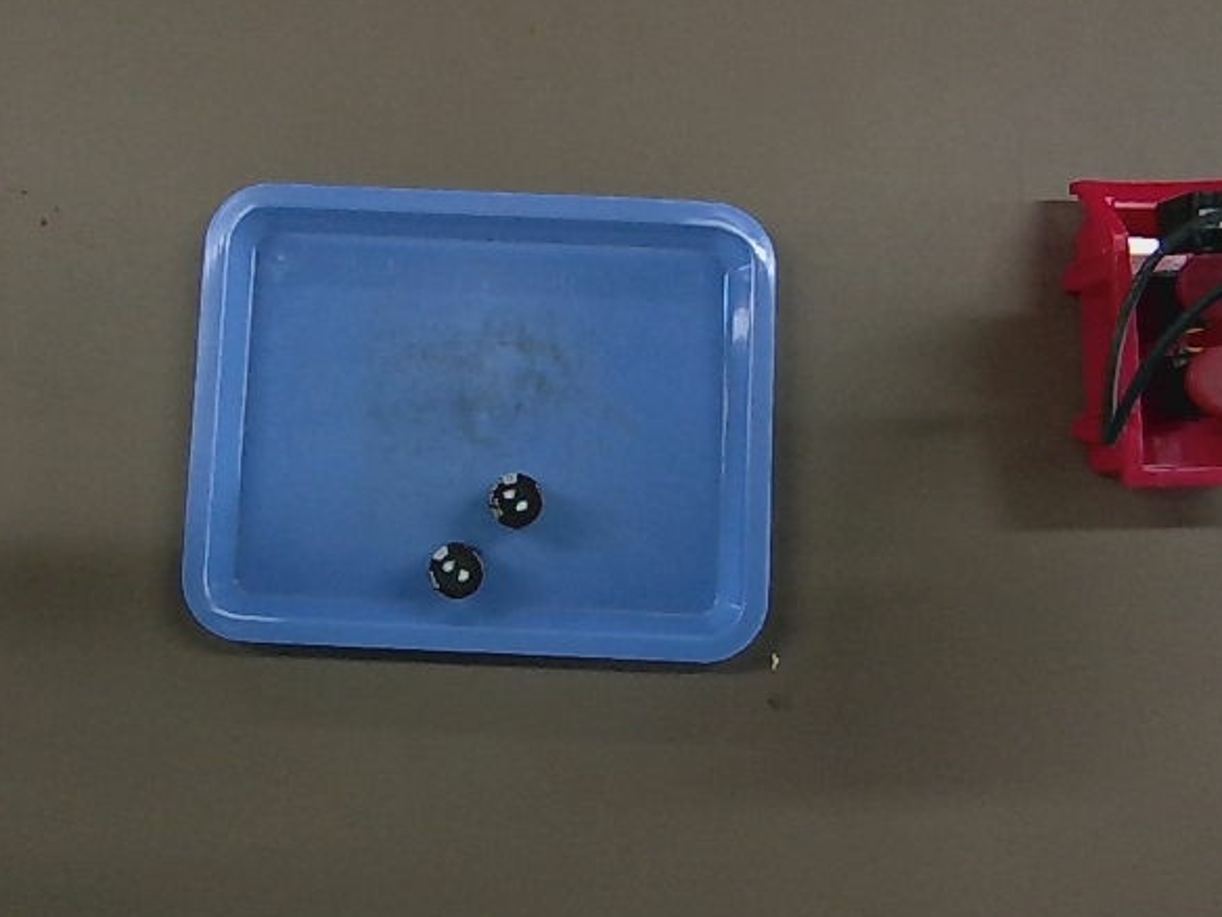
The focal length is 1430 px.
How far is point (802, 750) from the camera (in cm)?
83.3
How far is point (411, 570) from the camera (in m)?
0.837
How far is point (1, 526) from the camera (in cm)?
84.7
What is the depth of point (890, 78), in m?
0.877
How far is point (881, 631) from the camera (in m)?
0.841
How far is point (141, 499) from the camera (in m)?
0.848
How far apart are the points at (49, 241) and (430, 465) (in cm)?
27.0
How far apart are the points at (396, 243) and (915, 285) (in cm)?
31.1
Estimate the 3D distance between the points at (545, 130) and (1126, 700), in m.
0.480
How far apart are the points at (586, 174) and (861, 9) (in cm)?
19.9
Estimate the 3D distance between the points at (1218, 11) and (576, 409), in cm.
46.6
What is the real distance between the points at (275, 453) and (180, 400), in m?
0.064
